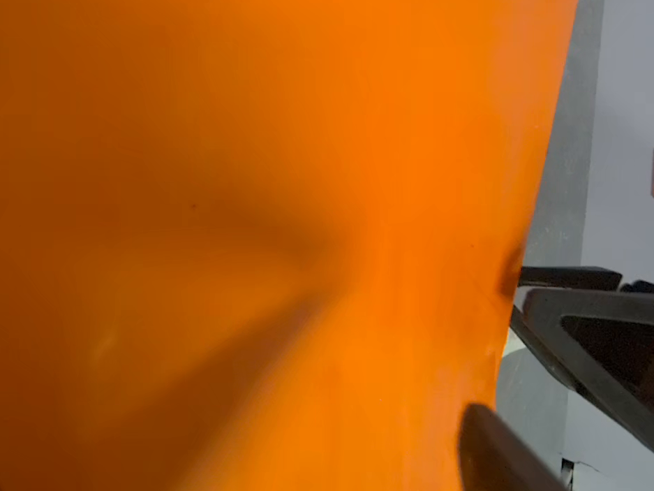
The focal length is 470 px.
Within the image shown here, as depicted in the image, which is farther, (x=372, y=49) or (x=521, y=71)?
(x=521, y=71)

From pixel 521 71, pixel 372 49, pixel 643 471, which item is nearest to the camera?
pixel 372 49

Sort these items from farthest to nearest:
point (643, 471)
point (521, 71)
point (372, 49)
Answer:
point (643, 471)
point (521, 71)
point (372, 49)

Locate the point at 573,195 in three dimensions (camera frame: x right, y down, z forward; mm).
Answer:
(253, -54, 533)

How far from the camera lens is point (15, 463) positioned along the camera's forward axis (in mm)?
88

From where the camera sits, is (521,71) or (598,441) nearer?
(521,71)

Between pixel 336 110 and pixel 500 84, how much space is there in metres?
0.106

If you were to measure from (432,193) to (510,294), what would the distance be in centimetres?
10.6

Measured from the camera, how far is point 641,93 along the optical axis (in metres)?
0.627

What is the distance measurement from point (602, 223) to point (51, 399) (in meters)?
0.716

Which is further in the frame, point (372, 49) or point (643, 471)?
point (643, 471)

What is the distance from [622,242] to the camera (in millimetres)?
668

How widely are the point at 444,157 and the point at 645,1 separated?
62.2 centimetres

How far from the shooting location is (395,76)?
12.9cm

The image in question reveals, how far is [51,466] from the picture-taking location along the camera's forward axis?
0.278ft

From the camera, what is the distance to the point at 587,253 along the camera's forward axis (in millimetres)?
692

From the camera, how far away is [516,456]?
0.298ft

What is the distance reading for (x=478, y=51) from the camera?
16.6cm

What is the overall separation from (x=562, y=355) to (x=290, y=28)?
198mm

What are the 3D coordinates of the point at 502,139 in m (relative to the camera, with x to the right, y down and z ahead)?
(0.071, -0.043, 0.203)

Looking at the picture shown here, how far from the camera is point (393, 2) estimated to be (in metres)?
0.122

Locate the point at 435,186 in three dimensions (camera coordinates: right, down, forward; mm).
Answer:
(34, -19, 160)

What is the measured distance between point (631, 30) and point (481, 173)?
582 millimetres
